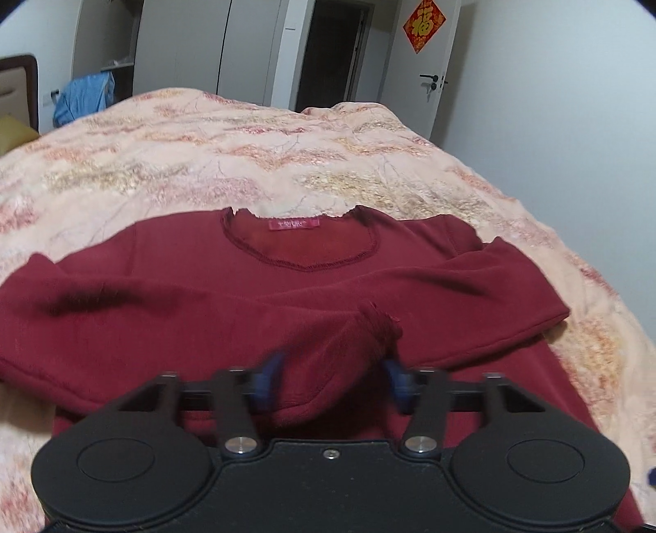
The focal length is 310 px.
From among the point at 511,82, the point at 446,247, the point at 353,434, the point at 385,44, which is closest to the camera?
the point at 353,434

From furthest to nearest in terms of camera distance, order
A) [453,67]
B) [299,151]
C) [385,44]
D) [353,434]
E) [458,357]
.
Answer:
[385,44] → [453,67] → [299,151] → [458,357] → [353,434]

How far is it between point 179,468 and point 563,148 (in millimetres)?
1897

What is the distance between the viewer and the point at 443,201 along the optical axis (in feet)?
1.607

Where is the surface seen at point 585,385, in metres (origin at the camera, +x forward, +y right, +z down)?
(0.210, 0.247, 0.100)

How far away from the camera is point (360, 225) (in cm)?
36.2

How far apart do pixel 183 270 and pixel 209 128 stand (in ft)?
2.416

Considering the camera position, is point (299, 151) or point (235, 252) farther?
point (299, 151)

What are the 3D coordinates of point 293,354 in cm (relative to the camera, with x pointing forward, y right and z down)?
(17.5, -2.3, 4.1)

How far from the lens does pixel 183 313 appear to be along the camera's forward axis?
18.0 centimetres

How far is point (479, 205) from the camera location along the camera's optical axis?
0.500 metres

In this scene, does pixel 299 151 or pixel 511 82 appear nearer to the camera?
pixel 299 151

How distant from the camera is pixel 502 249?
0.344 metres

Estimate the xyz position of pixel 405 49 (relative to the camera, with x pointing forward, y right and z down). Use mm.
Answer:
(1957, 605, -1939)

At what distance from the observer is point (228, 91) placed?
213.0cm

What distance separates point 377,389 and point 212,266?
0.171m

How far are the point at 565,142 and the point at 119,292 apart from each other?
6.234 ft

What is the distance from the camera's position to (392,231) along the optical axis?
0.356 m

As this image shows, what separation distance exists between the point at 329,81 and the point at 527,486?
4402mm

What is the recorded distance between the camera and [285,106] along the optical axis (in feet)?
7.720

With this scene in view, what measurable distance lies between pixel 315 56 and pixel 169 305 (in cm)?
424.7

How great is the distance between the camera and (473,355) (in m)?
0.205

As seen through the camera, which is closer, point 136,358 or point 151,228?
point 136,358
